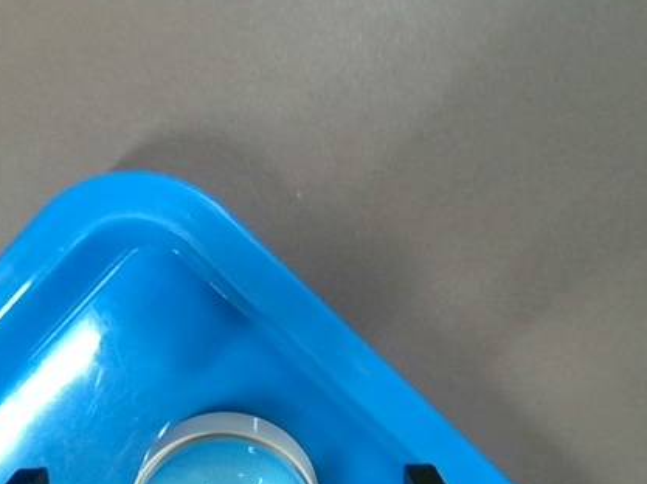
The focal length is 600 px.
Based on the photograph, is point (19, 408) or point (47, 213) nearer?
point (47, 213)

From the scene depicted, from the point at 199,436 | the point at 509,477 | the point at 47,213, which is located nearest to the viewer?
the point at 47,213

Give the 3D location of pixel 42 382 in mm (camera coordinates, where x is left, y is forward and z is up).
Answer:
(94, 192, -47)

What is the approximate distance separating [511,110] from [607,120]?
0.03m

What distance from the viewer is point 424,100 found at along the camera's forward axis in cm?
19.2

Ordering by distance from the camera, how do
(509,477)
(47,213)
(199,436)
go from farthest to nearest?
(509,477), (199,436), (47,213)

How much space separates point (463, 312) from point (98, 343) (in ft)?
0.40

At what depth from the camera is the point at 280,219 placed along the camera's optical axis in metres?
0.19

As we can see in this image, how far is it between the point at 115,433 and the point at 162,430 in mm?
16

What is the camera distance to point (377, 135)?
0.631ft

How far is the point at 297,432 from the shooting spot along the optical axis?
202 millimetres

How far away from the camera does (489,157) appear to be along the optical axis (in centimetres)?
19.6

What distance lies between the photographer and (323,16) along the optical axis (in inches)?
7.32

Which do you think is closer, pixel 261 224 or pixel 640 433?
pixel 261 224

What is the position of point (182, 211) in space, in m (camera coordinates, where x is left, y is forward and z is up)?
(0.038, 0.160, 0.008)

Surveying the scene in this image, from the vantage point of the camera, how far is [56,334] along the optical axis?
7.45 inches

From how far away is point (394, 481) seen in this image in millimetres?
207

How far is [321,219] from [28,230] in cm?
8.8

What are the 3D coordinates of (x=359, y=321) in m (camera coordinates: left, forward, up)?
(-0.011, 0.201, -0.027)

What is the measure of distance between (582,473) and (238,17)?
0.19 m

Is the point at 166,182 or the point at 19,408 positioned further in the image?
the point at 19,408

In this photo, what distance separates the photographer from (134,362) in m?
0.19

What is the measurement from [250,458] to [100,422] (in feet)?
0.18
